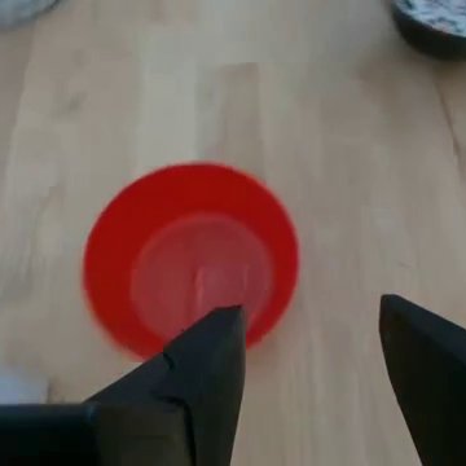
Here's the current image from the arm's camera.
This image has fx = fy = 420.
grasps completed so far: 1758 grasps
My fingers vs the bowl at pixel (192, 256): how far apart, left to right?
left 6.1 cm

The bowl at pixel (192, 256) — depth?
27.2 cm

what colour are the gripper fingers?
the gripper fingers are black.

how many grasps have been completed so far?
1758 grasps have been completed so far.

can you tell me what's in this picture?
a wrist camera view of a red bowl on a light wooden surface, with dark gripper fingers at the bottom and part of a dark, speckled round object in the top right corner.

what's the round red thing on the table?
an empty bowl

